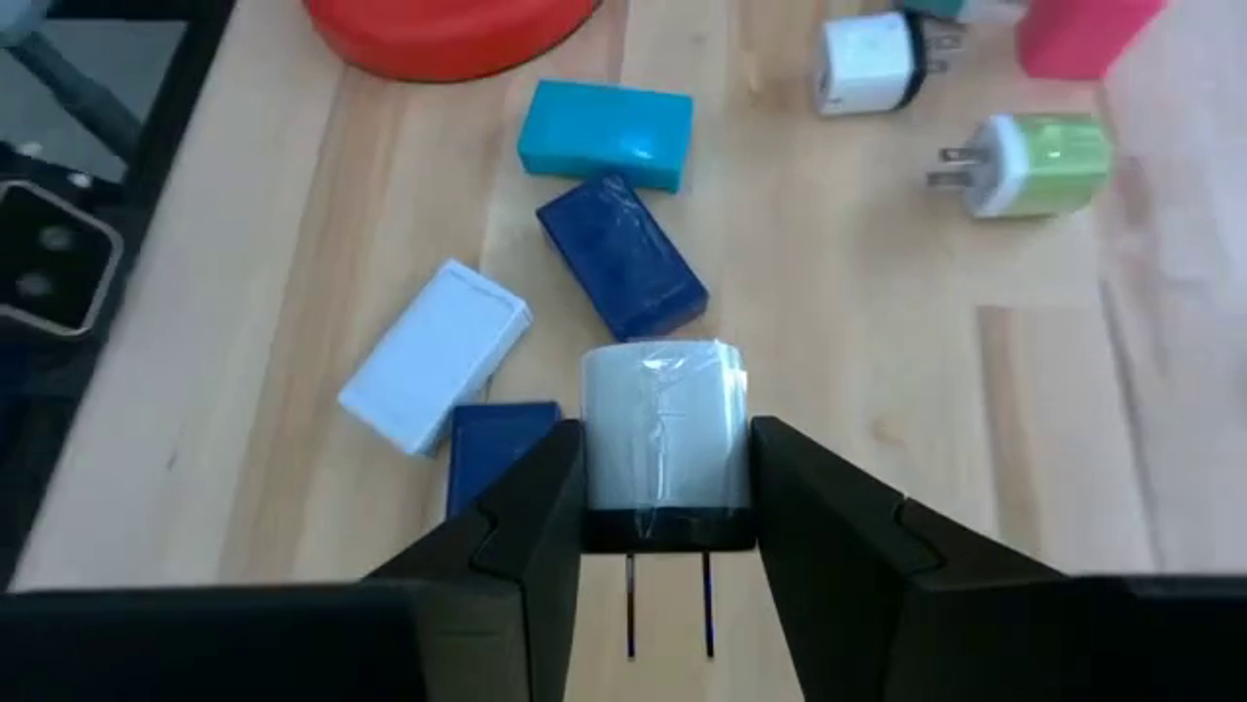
After mirroring the image horizontally, which of the two has the smaller x coordinate, the pale block at [433, 355] or the green plug?
the green plug
Suppose a robot labels objects in order along a horizontal pass, and the green plug gets an earlier label than the white plug cube at [665, 424]. Did it start at the right or left?
right
From the point of view of a person staring straight into this camera, is the pale block at [433, 355] toward their left or right?
right
Consider two claims. First: the pale block at [433, 355] is farther from the lens than the white plug cube at [665, 424]. Second: the white plug cube at [665, 424] is farther from the lens than the pale block at [433, 355]. Which one is wrong, the first claim or the second claim?
the second claim
Would the pale block at [433, 355] need a longer hook than the white plug cube at [665, 424] to pull it in to the camera?
yes
